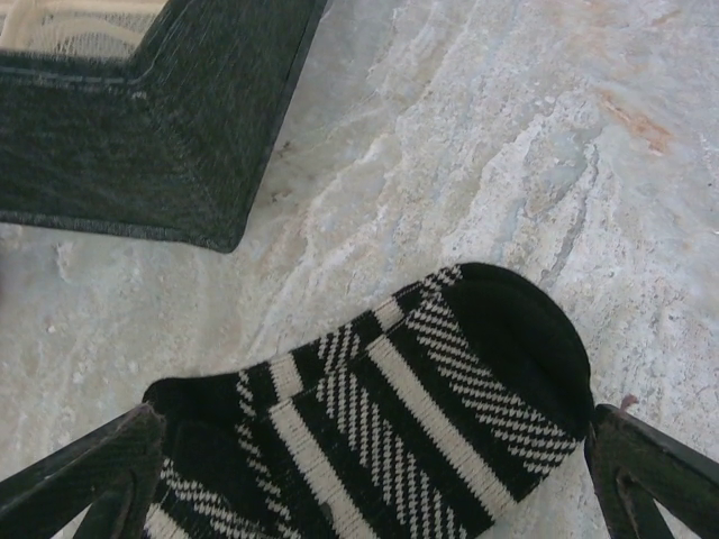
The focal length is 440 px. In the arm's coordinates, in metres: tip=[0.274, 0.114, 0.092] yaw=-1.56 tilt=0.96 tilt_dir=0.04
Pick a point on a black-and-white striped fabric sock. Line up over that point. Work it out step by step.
Black-and-white striped fabric sock: at (416, 431)
Going straight down, the gripper lands at: (381, 465)
Error right in the image ≈ 0.013 m
Error up in the image ≈ 0.012 m
Image right, in the arm's axes = (cos(yaw), sin(yaw)) = (cos(-1.56), sin(-1.56)) = (0.011, -1.000)
Image up, in the arm's axes = (-sin(yaw), cos(yaw)) = (1.000, 0.011)
Move = error right * image right + error up * image up = 0.013 * (0.011, -1.000) + 0.012 * (1.000, 0.011) = (0.012, -0.013) m
Goal = tip + move = (0.274, 0.114) + (0.012, -0.013) = (0.286, 0.101) m
Distance to move = sqrt(0.012^2 + (-0.013)^2) = 0.018 m
Already lined up (within 0.02 m)? 0.018 < 0.02, so yes
